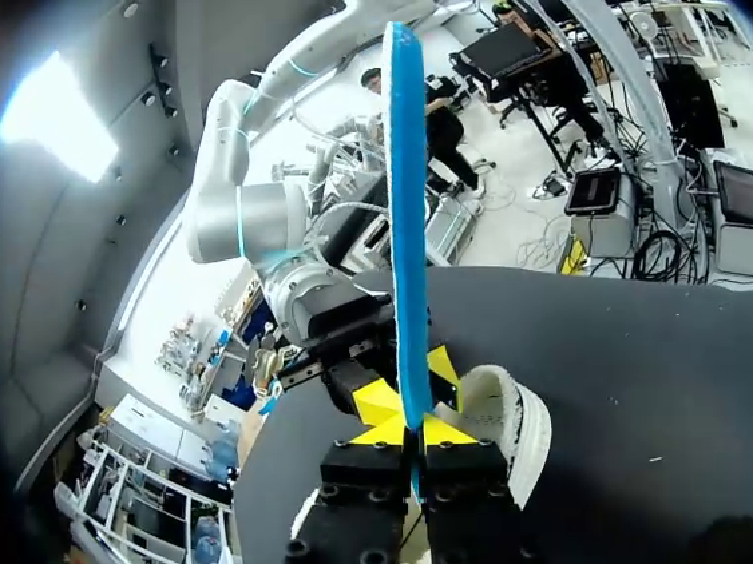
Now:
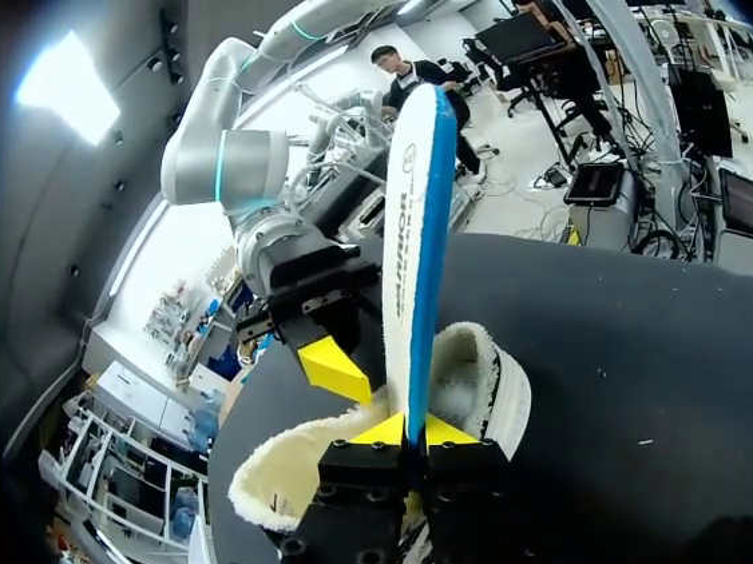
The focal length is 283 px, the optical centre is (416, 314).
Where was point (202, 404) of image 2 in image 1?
[219, 434]
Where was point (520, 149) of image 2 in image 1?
[516, 159]
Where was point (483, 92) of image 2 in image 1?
[473, 105]
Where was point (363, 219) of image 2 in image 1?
[367, 243]
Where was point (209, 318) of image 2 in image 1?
[220, 349]
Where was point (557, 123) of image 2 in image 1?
[549, 130]
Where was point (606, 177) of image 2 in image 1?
[604, 183]
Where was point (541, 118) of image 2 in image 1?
[533, 126]
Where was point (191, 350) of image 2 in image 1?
[204, 381]
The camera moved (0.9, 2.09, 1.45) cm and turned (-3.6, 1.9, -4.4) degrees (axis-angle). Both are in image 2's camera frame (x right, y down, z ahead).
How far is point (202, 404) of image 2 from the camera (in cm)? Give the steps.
Match in image 1: (219, 434)
Lens distortion: too large to triangulate
Depth by eye ≈ 275.7 cm
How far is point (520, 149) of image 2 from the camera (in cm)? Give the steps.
Match in image 1: (516, 159)
Lens distortion: too large to triangulate
Depth by eye ≈ 199.5 cm
